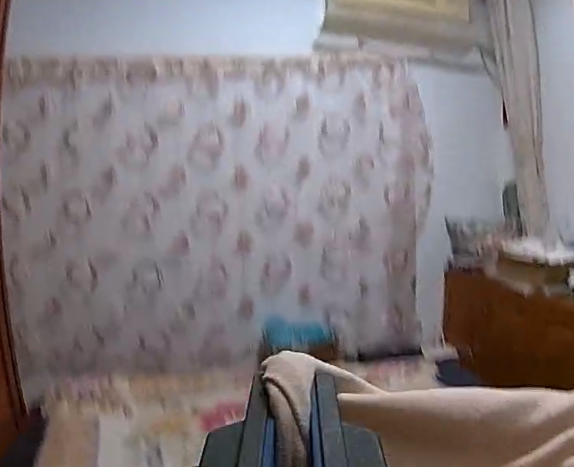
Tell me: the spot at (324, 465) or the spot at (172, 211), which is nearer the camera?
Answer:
The spot at (324, 465) is the nearer one.
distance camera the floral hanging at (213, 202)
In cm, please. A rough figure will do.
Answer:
About 218 cm.
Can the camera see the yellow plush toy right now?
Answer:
Nope
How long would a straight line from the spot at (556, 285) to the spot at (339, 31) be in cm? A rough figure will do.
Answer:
I'd say 160 cm.
